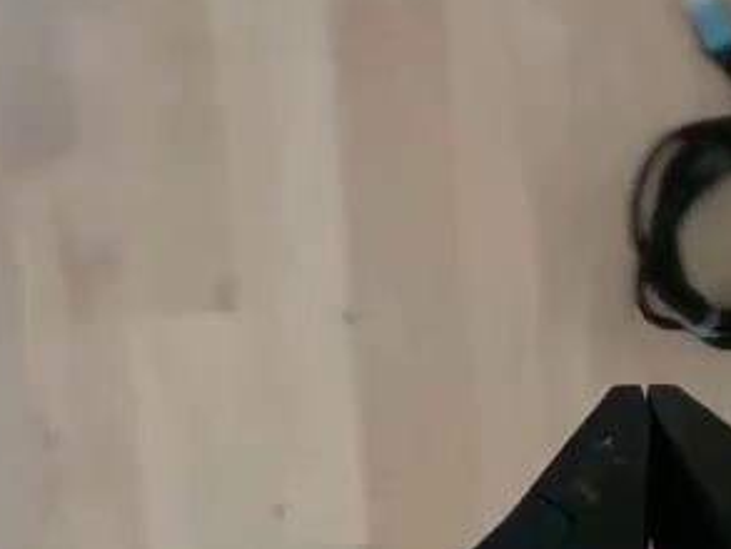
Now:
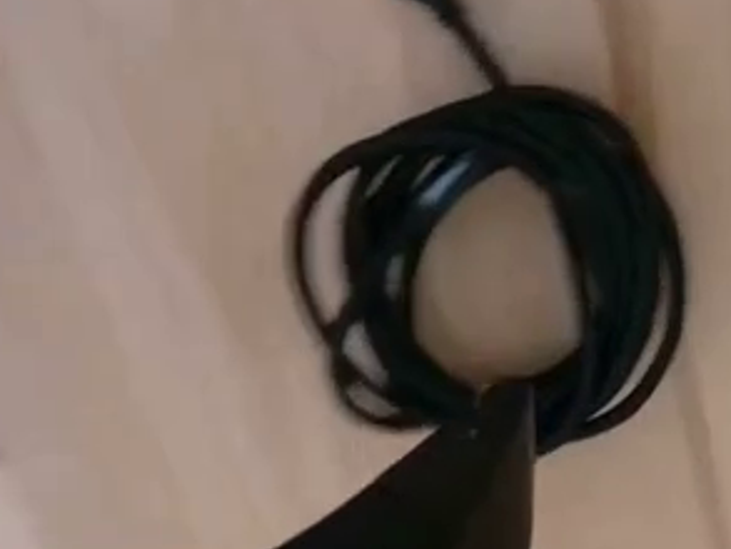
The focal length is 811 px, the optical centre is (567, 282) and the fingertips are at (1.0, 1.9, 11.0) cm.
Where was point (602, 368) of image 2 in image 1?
out of view
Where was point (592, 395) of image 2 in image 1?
out of view
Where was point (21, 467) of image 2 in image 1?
[370, 326]
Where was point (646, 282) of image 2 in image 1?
out of view
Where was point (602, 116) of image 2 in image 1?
out of view
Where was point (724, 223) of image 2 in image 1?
out of view
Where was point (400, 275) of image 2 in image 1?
[681, 226]
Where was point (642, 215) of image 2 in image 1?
out of view
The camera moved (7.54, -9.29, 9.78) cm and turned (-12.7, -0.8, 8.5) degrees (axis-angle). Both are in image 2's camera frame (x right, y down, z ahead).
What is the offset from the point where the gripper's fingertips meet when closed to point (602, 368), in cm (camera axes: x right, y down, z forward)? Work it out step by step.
Same point in image 1: out of view, so can't triangulate
Depth: about 19.1 cm
Right of the camera = (x - centre x) * depth / focal length = (602 - 567) * 19.1 / 811 = 0.8 cm
Down from the camera = (y - centre y) * depth / focal length = (368 - 282) * 19.1 / 811 = 2.0 cm
Offset = (right, down, depth) - fingertips = (0.8, 2.0, 19.1) - (1.0, 1.9, 11.0) = (-0.2, 0.1, 8.1) cm
Between the fingers? no
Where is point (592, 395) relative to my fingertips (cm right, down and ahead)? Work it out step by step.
Same point in image 1: out of view, so can't triangulate
Depth: about 19.1 cm
Right of the camera = (x - centre x) * depth / focal length = (592 - 567) * 19.1 / 811 = 0.6 cm
Down from the camera = (y - centre y) * depth / focal length = (395 - 282) * 19.1 / 811 = 2.7 cm
Offset = (right, down, depth) - fingertips = (0.6, 2.7, 19.1) - (1.0, 1.9, 11.0) = (-0.4, 0.8, 8.1) cm
Between the fingers? no
